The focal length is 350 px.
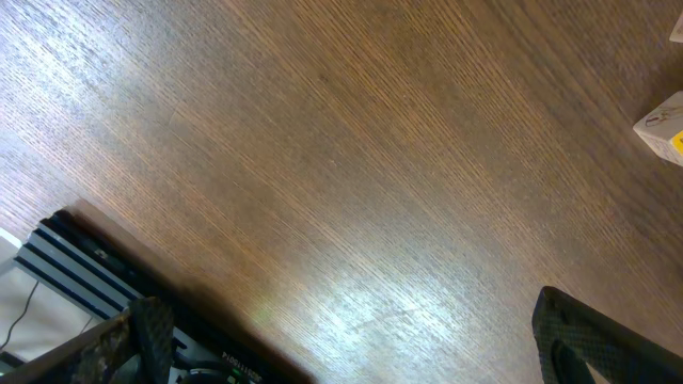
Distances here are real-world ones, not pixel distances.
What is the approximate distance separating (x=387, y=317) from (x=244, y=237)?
0.139 m

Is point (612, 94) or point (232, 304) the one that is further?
point (232, 304)

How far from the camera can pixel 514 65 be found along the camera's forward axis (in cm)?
20.7

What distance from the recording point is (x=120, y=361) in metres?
0.070

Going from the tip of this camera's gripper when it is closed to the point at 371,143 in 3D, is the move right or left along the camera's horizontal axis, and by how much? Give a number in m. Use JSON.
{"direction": "right", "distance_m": 0.021}

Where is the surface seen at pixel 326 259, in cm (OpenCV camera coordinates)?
(-1.3, 5.4, 27.8)

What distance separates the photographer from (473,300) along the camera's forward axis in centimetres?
28.3

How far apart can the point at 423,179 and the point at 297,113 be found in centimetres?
9.8

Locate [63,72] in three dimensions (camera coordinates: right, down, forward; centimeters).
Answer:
(-19.1, -8.3, 23.4)

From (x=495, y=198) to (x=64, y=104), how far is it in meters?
0.313

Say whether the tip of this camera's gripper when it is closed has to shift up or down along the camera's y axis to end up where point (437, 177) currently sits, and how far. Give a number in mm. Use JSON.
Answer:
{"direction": "up", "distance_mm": 44}

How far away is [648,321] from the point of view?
0.276 meters

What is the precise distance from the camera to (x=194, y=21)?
0.701ft

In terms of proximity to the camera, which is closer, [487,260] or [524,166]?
[524,166]

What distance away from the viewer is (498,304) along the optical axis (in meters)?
0.282

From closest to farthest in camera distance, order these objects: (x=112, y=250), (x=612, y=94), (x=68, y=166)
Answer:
(x=612, y=94) → (x=68, y=166) → (x=112, y=250)

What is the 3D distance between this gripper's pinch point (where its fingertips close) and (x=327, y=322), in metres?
0.227

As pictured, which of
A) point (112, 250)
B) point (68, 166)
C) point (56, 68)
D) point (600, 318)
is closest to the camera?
point (600, 318)

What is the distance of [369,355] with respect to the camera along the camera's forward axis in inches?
12.59

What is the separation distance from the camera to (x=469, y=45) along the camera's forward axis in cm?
20.5

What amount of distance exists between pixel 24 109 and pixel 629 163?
1.383 ft

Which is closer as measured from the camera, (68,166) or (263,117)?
(263,117)

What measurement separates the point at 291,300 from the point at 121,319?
0.232 meters

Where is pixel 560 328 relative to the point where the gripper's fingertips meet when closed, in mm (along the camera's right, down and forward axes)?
(49, -4, -19)

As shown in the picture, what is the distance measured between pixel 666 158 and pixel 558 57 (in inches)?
3.71

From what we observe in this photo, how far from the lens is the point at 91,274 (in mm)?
280

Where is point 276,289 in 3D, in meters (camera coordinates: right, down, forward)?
(-0.056, 0.083, 0.296)
